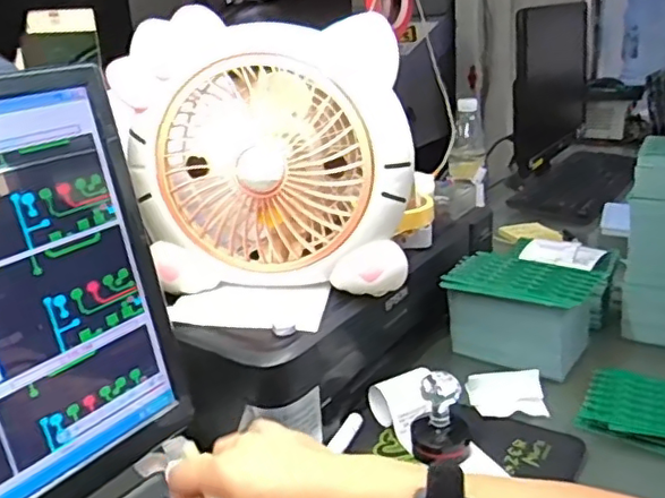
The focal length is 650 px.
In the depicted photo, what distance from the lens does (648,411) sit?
60.2 centimetres

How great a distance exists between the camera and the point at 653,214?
27.47 inches

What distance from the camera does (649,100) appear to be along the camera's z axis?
5.425 ft

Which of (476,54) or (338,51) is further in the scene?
(476,54)

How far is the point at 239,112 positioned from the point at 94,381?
0.289 metres

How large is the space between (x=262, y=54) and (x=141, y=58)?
0.371 feet

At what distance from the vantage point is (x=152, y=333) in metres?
0.527

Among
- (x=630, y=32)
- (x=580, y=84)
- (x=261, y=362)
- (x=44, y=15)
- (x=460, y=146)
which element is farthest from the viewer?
(x=44, y=15)

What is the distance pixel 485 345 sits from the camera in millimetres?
738

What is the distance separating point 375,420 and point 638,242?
35.8cm

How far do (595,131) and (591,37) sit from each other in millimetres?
413

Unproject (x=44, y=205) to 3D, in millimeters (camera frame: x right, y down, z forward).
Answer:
(-197, -30, 453)

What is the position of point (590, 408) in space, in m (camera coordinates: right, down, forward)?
(0.249, 0.153, 0.620)

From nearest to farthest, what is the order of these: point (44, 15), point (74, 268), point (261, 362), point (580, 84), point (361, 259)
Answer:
point (74, 268), point (261, 362), point (361, 259), point (580, 84), point (44, 15)

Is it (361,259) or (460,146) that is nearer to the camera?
(361,259)

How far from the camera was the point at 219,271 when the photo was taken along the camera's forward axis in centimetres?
65.2

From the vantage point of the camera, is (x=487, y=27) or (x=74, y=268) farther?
(x=487, y=27)

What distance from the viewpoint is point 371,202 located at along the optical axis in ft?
1.933

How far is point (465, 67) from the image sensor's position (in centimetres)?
192.3

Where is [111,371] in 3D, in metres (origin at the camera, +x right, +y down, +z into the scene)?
(-0.202, 0.112, 0.606)

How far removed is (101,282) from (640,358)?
59.9cm

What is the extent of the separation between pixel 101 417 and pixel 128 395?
0.081 feet

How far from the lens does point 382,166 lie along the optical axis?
1.897 ft
